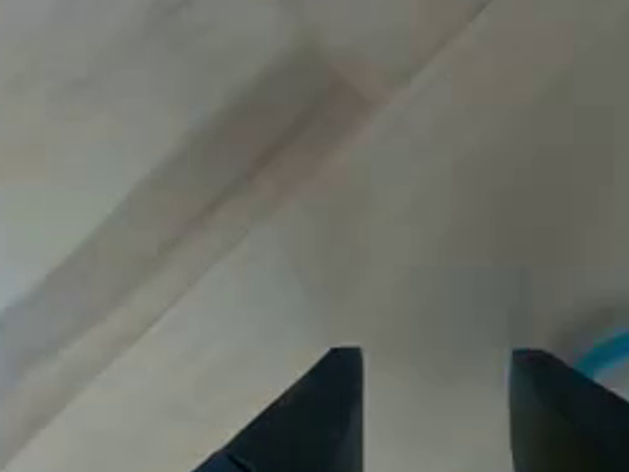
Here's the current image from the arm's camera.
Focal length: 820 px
**Question:** How much is the distance from point [328, 234] to point [394, 64]? In cm, please. Round it.
**Answer:** around 2cm

**Question:** Checking: how far is point [394, 64] from my camera right now? In cm, please. Round it.
**Answer:** around 9cm

**Question:** What's the range from the camera to point [343, 216]? In cm, please. Round it.
**Answer:** around 10cm

**Question:** Using depth, how far is point [11, 166] from point [343, 216]? In cm, please. Round it.
**Answer:** around 5cm

